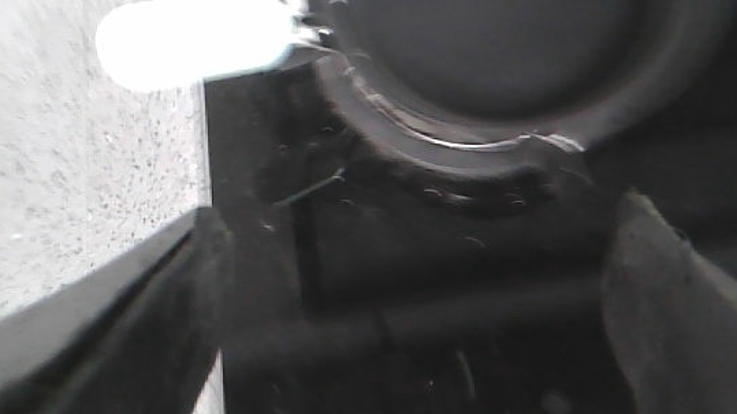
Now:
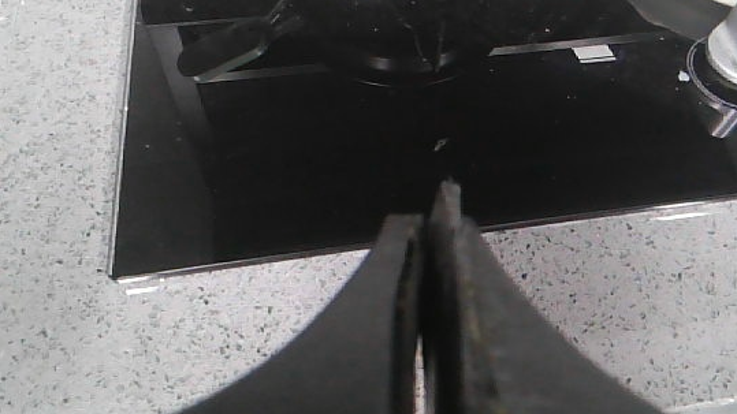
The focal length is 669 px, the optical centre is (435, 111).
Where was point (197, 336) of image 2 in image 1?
out of view
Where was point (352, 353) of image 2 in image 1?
on the gripper
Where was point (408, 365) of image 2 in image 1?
on the gripper
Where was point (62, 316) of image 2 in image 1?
out of view
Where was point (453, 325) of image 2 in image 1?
on the gripper
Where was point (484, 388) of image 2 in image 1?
on the gripper
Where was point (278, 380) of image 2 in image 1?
on the gripper
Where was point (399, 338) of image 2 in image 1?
on the gripper
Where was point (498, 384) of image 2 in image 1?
on the gripper
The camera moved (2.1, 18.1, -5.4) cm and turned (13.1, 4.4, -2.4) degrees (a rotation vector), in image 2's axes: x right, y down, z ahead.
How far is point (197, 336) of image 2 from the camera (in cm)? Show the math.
Match in image 1: out of view, so can't triangulate
Depth by eye: about 26.7 cm
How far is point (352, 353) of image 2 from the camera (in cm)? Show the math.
Match in image 1: it moves with the camera, so can't triangulate
Depth by eye: about 6.7 cm
